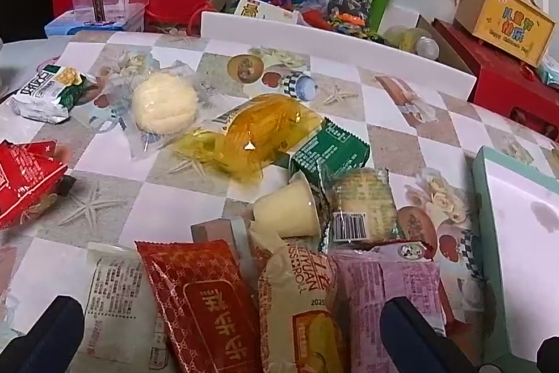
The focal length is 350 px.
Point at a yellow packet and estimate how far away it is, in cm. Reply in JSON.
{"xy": [246, 138], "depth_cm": 24.2}
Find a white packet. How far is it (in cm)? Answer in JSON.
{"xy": [123, 348], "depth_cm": 15.7}
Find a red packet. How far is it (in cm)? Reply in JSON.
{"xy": [19, 176], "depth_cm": 19.0}
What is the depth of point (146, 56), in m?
0.37
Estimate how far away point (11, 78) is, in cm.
35.1
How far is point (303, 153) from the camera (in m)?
0.26
